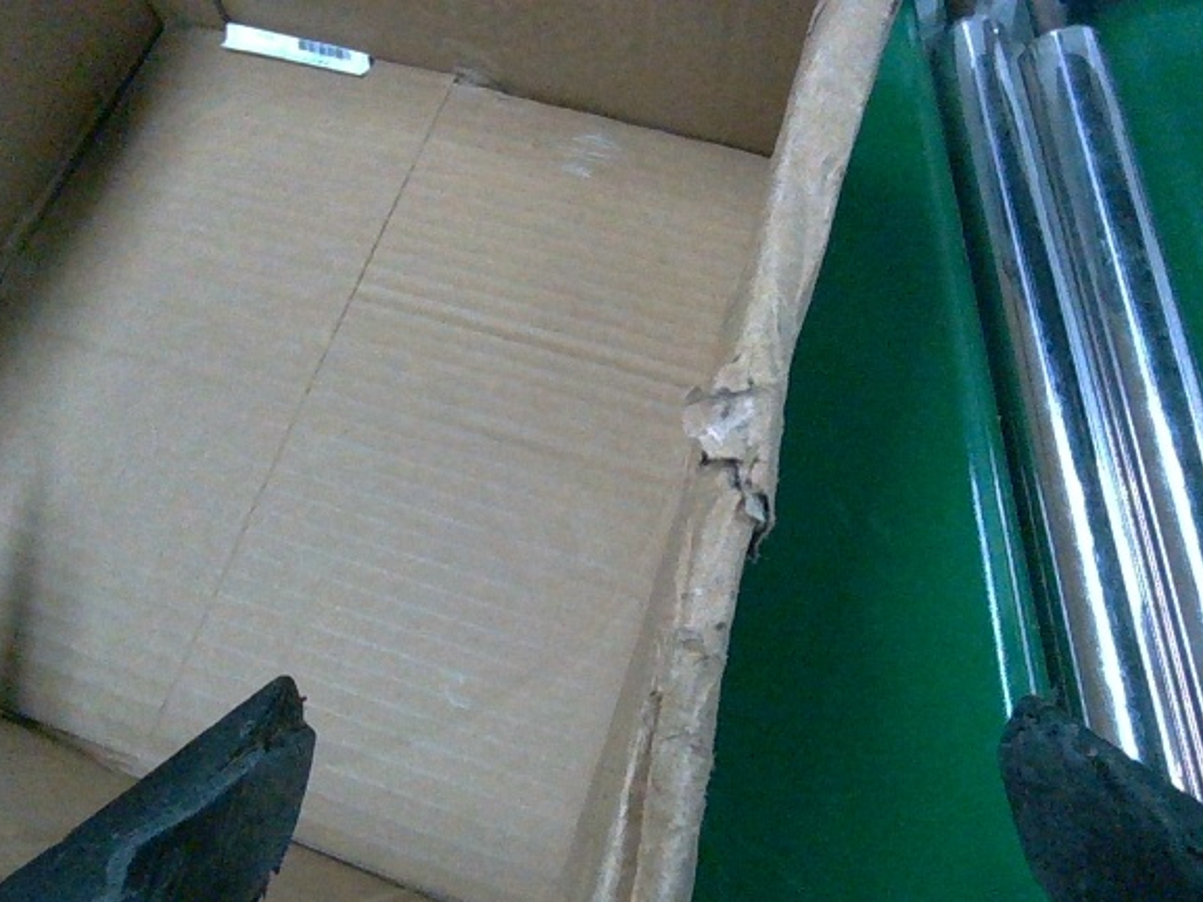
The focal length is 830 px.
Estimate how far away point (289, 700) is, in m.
0.095
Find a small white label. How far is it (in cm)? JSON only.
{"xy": [295, 53], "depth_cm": 36.0}
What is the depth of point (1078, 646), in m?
0.286
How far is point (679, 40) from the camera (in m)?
0.298
